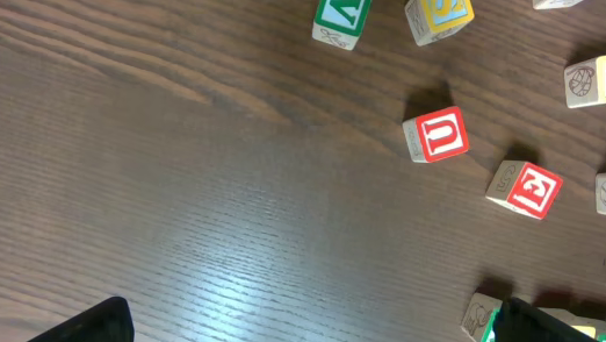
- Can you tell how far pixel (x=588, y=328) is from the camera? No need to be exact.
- 25cm
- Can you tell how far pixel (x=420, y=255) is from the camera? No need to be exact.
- 27cm
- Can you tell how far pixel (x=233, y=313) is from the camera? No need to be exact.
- 27cm
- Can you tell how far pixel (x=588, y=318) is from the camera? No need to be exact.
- 28cm
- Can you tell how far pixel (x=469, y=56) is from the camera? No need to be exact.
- 27cm
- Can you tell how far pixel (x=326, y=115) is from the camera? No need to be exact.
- 27cm
